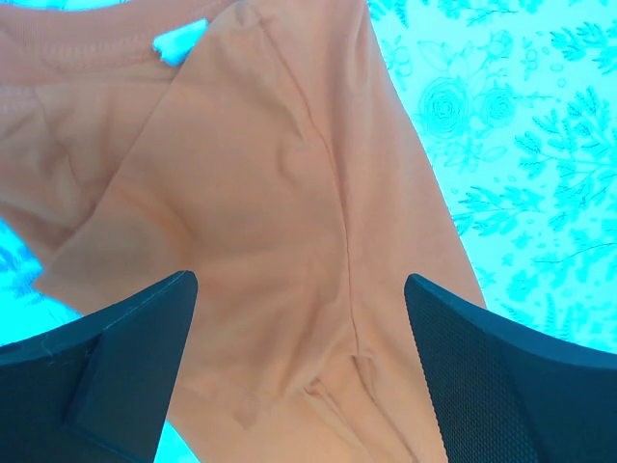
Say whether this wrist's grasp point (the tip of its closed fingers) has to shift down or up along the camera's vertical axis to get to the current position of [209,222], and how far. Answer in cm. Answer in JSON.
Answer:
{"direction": "up", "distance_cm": 2.5}

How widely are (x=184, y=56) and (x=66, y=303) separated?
147 mm

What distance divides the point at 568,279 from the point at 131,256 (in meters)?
0.317

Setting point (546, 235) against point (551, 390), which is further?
point (546, 235)

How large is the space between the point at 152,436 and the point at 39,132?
0.160 m

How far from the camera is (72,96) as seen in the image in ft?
0.613

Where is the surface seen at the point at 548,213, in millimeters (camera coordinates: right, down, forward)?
(184, -16, 278)

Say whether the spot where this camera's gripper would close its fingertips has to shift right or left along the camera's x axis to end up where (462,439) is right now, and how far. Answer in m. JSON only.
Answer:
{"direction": "right", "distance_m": 0.043}

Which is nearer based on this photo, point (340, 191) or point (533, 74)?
point (340, 191)

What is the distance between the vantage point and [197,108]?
20.2 cm

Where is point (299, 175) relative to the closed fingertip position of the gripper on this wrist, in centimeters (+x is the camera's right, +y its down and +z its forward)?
(0.0, -5.3, 7.5)

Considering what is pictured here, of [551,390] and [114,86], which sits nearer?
[551,390]

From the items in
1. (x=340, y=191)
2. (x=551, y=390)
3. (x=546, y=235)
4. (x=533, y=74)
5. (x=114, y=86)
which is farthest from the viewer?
(x=546, y=235)

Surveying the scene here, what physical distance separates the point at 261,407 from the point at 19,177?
0.628ft

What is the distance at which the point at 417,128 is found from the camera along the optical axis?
0.784ft

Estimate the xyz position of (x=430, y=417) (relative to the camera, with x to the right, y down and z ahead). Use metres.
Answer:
(0.097, 0.136, 0.281)

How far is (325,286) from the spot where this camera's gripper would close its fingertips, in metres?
0.095

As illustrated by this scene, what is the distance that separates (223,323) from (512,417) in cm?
18.0

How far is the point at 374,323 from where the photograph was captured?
25.4 cm

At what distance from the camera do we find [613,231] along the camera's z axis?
11.73 inches

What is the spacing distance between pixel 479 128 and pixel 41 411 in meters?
0.268

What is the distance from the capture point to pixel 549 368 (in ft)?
0.203

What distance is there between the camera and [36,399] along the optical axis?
6.1 cm

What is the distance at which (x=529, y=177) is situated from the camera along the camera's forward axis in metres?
0.268

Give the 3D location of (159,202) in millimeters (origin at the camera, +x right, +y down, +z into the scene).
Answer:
(-77, -18, 207)

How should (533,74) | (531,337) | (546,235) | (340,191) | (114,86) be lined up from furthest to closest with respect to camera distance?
1. (546,235)
2. (533,74)
3. (340,191)
4. (114,86)
5. (531,337)

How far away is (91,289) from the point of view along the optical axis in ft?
0.676
